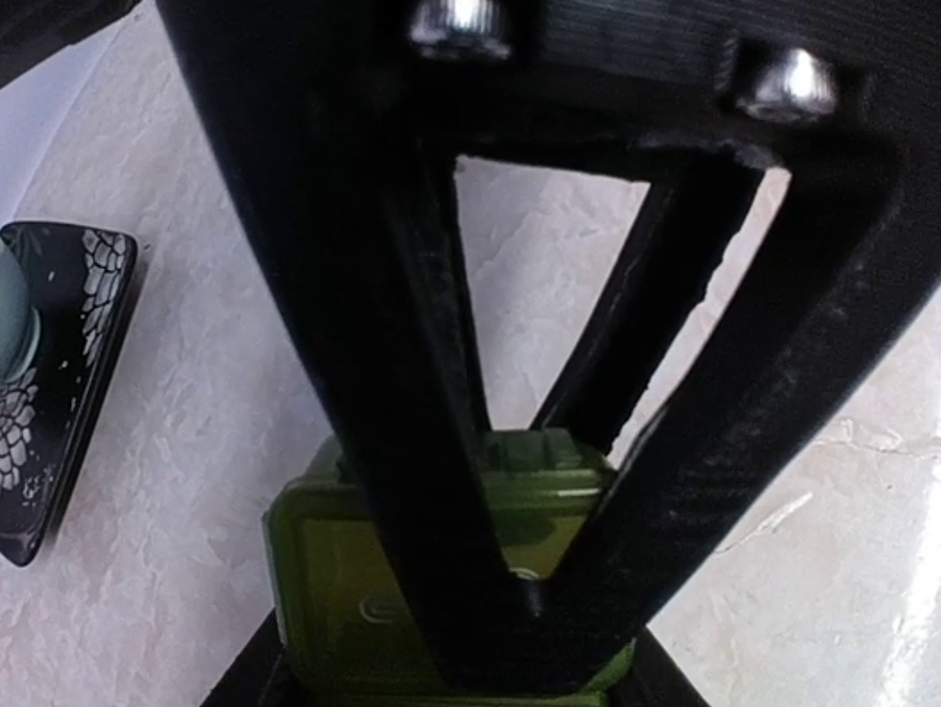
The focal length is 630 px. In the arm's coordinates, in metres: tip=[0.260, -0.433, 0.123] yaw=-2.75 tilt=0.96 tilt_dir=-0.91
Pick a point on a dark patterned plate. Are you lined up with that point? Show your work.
Dark patterned plate: pixel (2, 451)
Spot straight below the gripper: (448, 618)
Error right in the image: about -0.334 m
Error up in the image: about 0.069 m
Image right, in the arm's axes = (cos(yaw), sin(yaw)) = (cos(-2.75), sin(-2.75)) = (-0.924, -0.382)
Image up, in the arm's axes = (-sin(yaw), cos(yaw)) = (0.382, -0.924)
Move = error right * image right + error up * image up = -0.334 * (-0.924, -0.382) + 0.069 * (0.382, -0.924) = (0.335, 0.064) m
Target = tip + move = (0.260, -0.433) + (0.335, 0.064) = (0.595, -0.369) m
Distance to move = sqrt(0.335^2 + 0.064^2) = 0.341 m
Lined up (within 0.02 m)? 0.341 >= 0.02, so no
